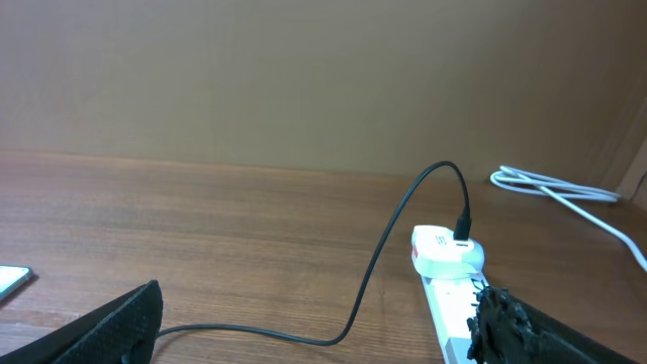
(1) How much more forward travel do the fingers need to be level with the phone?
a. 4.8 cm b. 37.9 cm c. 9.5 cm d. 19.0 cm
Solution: d
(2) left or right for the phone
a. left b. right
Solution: a
